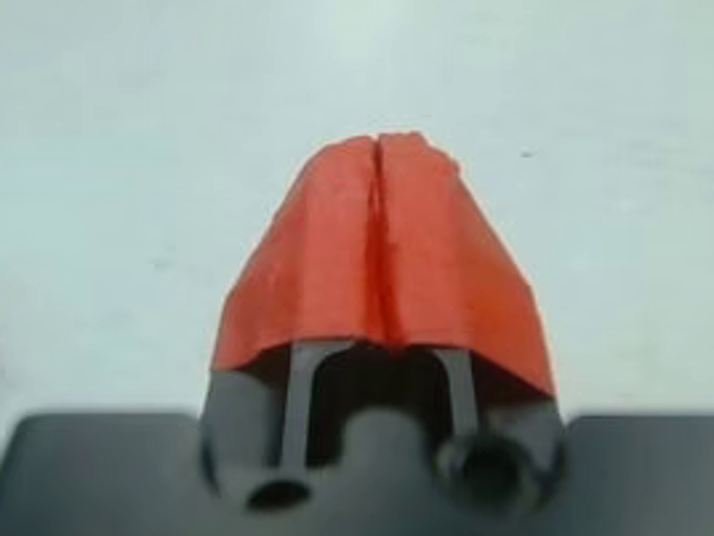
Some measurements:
Looking through the camera, pixel <632, 297> is about 20.6 centimeters away.
The z-distance from the camera to pixel <214, 68> is 32.8 centimeters.
With pixel <169, 164> set to zero depth, pixel <371, 62> sits at 5.8 centimeters.
The real-world distance between pixel <227, 129> and pixel <169, 164> is approximately 2.9 centimeters.
